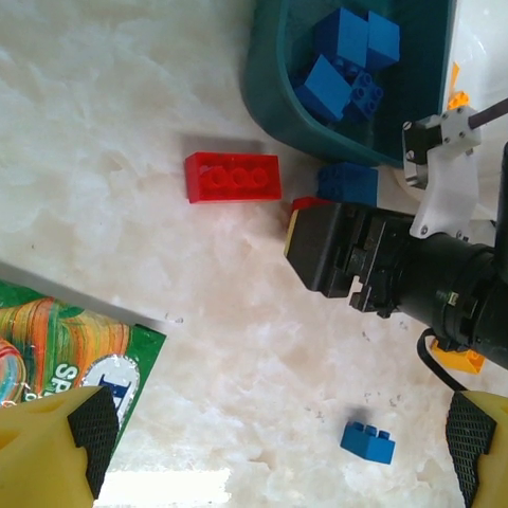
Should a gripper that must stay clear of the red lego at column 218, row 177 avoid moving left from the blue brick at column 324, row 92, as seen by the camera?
yes

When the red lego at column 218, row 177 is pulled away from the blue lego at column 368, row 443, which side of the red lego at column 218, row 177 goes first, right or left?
left

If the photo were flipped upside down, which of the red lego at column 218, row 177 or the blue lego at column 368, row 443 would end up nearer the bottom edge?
the red lego

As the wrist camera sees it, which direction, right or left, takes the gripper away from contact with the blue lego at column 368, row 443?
left

